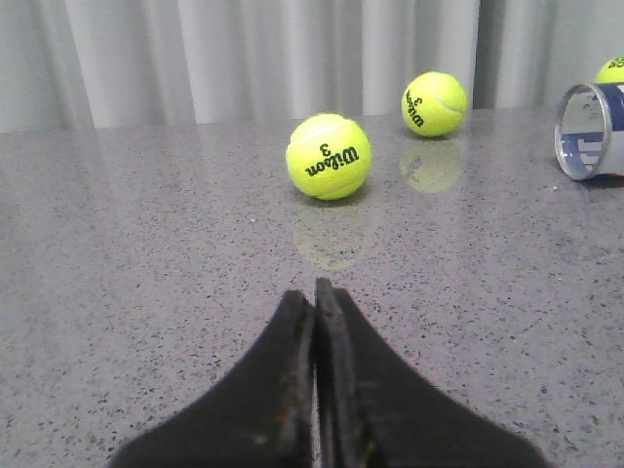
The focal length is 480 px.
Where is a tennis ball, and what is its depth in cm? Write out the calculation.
Location: (328, 151)
Edge pixels: (290, 144), (369, 170)
Span in the image = √((369 - 290)² + (170 - 144)²) = 83 px
Real span ≈ 6.1 cm
Depth = focal length · real span / span in the image = 480 · 6.1 / 83 = 35.3 cm
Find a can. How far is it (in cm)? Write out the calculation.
Location: (590, 116)
Edge pixels: (589, 84), (589, 177)
Span in the image = 177 - 84 = 93 px
Real span ≈ 7.1 cm
Depth = focal length · real span / span in the image = 480 · 7.1 / 93 = 36.6 cm
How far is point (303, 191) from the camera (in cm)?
36.7
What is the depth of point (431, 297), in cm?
25.5
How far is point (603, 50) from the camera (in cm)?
58.0
